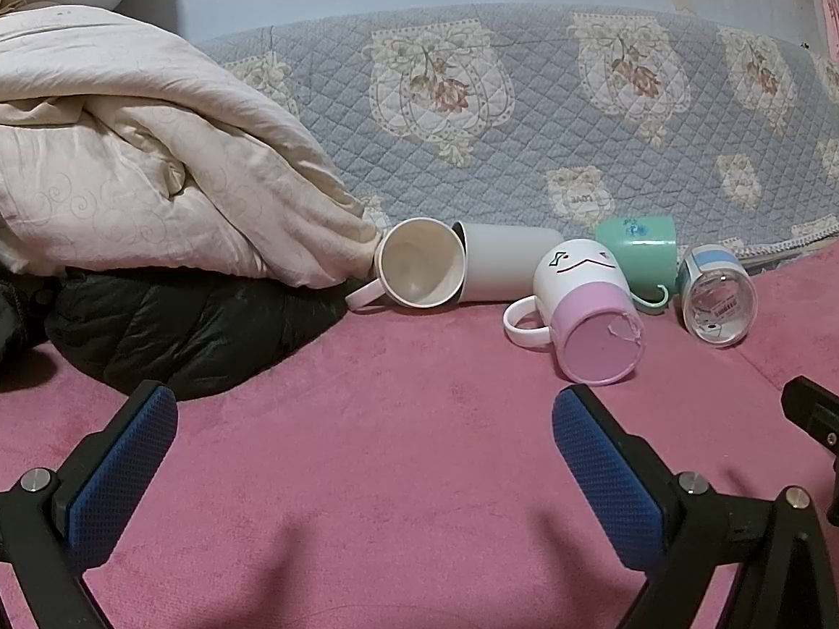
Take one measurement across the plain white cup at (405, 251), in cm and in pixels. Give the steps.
Real size ≈ 7.9 cm
Opposite edges: (405, 220), (406, 307)
Apparent size = √((406 - 405)² + (307 - 220)²) = 87 px
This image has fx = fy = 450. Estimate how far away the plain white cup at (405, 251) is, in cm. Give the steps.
Distance from the camera = focal length × real size / apparent size = 450 × 7.9 / 87 = 40.9 cm
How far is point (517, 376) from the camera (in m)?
0.289
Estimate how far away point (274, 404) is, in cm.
27.5
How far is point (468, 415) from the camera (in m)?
0.252
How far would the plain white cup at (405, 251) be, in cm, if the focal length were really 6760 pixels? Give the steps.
Distance from the camera = focal length × real size / apparent size = 6760 × 7.9 / 87 = 613.8 cm
